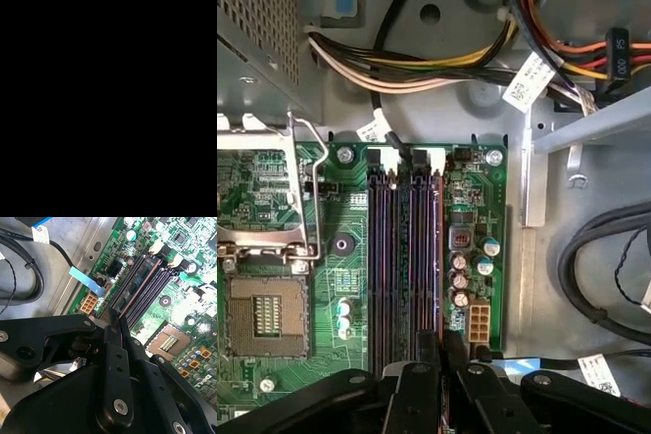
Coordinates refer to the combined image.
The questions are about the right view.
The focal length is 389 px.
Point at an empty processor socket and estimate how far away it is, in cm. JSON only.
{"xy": [267, 315], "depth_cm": 19.3}
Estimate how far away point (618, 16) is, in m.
0.150
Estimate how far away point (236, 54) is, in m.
0.098
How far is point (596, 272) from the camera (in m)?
0.208
